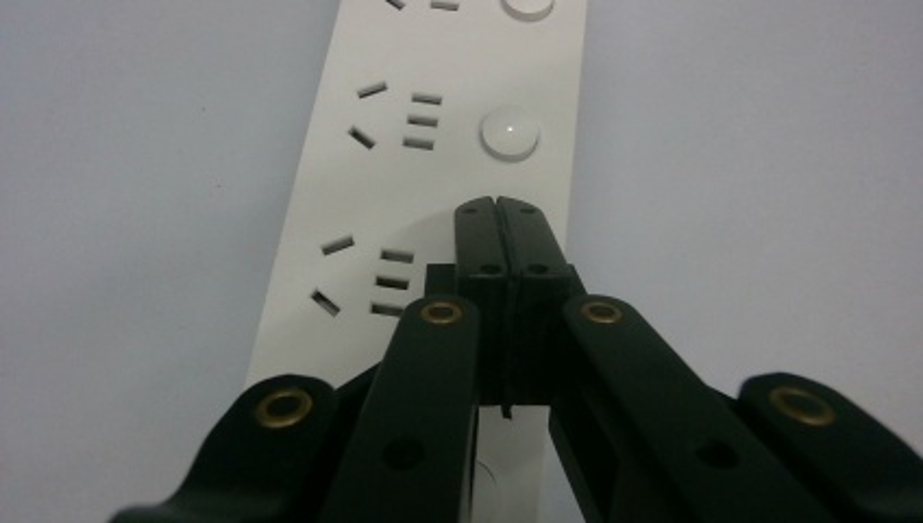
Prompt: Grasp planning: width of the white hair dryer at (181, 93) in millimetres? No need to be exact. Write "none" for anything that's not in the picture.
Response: none

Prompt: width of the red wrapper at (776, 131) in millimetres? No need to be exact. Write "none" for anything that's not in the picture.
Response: none

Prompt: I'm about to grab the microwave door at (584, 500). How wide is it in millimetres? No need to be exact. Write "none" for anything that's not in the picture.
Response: none

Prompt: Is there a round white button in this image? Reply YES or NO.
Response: YES

